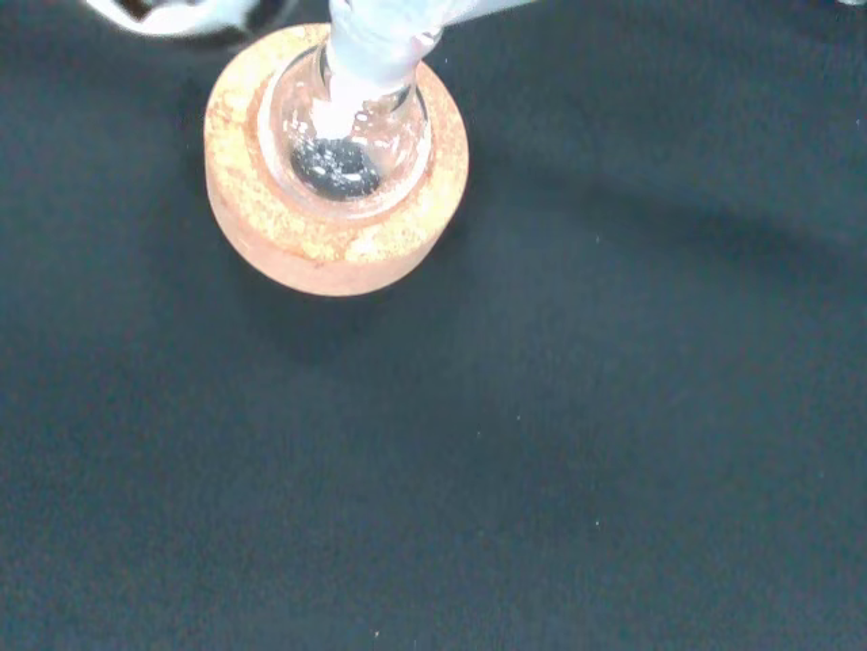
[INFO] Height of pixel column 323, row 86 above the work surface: 6.0 centimetres
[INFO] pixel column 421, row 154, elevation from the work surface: 3.3 centimetres
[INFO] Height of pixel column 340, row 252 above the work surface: 2.8 centimetres
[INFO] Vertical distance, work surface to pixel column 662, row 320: 0.0 centimetres
